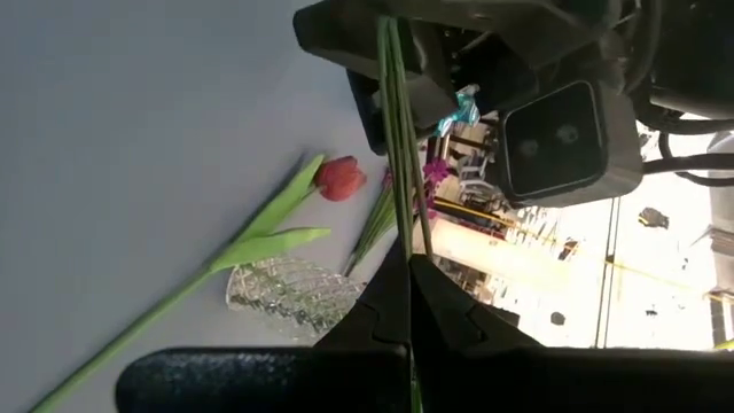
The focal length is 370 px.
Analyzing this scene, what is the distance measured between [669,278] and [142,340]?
162.66 inches

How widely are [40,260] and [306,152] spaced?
19.2 cm

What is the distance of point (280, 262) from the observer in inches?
11.24

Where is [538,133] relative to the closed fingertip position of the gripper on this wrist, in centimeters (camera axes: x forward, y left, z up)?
(5.5, -6.4, 5.2)

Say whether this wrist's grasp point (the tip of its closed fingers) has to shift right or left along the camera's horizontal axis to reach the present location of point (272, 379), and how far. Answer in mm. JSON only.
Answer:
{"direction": "left", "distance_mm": 20}

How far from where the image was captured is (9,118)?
115 millimetres

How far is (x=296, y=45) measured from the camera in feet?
0.791

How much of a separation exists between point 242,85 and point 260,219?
89 mm

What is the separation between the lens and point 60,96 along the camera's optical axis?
0.413ft

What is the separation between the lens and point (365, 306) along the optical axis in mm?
71

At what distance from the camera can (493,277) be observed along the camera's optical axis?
3.590m

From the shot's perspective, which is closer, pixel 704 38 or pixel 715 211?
pixel 704 38

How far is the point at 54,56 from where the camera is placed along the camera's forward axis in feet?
0.396

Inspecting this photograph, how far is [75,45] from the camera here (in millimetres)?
125

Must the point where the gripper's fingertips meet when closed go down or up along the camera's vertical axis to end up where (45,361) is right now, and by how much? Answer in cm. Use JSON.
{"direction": "down", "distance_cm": 4.6}

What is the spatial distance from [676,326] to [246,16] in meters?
4.021

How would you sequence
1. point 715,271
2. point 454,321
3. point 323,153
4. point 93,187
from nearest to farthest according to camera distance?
point 454,321
point 93,187
point 323,153
point 715,271

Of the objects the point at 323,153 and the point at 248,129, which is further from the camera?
the point at 323,153

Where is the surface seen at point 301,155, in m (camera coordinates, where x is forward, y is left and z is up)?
(0.295, 0.057, 0.042)

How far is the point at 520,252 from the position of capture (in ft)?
11.832

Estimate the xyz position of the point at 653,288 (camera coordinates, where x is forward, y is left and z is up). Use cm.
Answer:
(319.9, -245.7, -70.1)

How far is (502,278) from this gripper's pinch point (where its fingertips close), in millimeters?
3722

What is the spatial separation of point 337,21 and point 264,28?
11.0 cm

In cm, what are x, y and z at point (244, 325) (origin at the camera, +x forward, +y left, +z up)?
(30.4, 10.5, -9.6)

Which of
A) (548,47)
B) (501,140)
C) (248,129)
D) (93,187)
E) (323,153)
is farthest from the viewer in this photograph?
(323,153)

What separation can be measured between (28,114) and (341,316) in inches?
7.47

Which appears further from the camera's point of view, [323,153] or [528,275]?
[528,275]
